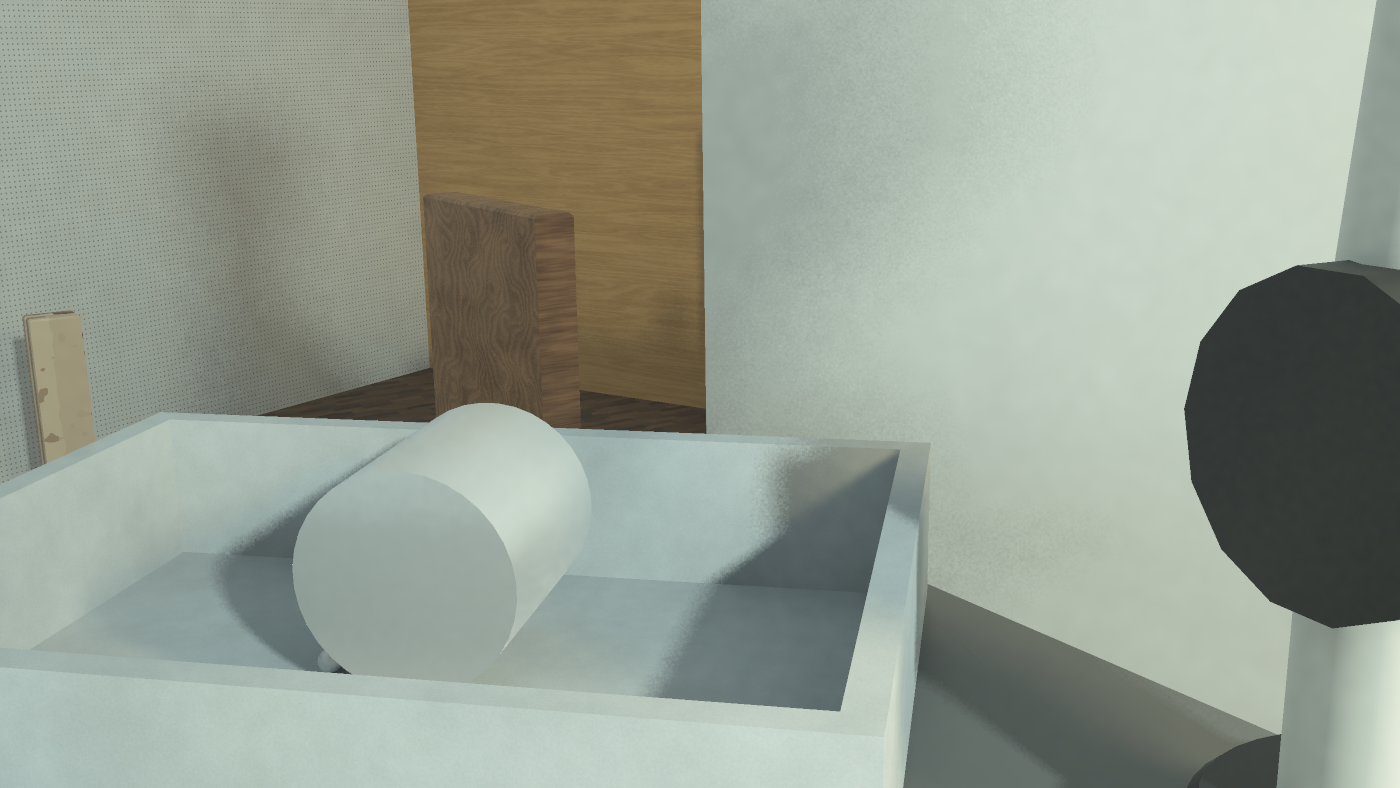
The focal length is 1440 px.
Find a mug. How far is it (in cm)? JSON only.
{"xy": [442, 546], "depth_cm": 53.9}
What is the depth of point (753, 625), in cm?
65.4
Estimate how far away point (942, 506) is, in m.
0.829
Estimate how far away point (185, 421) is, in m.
0.741
